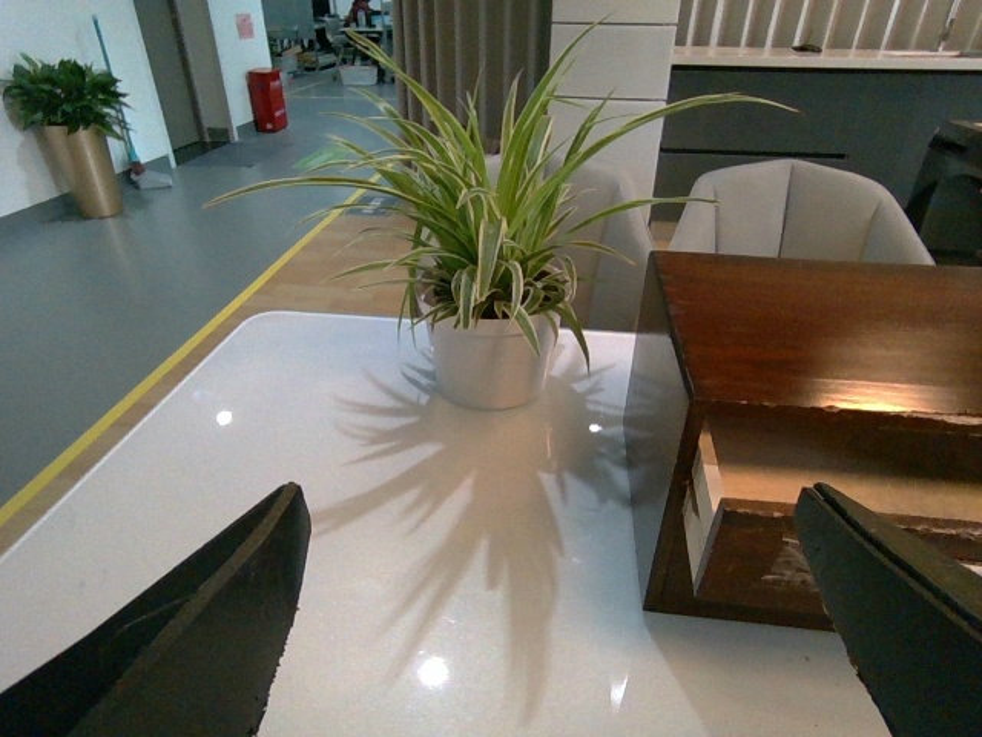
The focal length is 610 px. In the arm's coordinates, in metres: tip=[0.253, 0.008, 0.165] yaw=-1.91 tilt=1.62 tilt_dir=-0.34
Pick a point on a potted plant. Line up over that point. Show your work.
Potted plant: at (491, 254)
Going straight down, the gripper lands: below the image
Error right in the image: about -0.002 m
Error up in the image: about 0.415 m
Image right, in the arm's axes = (cos(yaw), sin(yaw)) = (cos(-1.91), sin(-1.91)) = (-0.333, -0.943)
Image up, in the arm's axes = (-sin(yaw), cos(yaw)) = (0.943, -0.333)
Move = error right * image right + error up * image up = -0.002 * (-0.333, -0.943) + 0.415 * (0.943, -0.333) = (0.392, -0.136) m
Goal = tip + move = (0.253, 0.008) + (0.392, -0.136) = (0.645, -0.128) m
Distance to move = sqrt(0.392^2 + (-0.136)^2) = 0.415 m
Lined up before the move (within 0.02 m)? 0.415 >= 0.02, so no
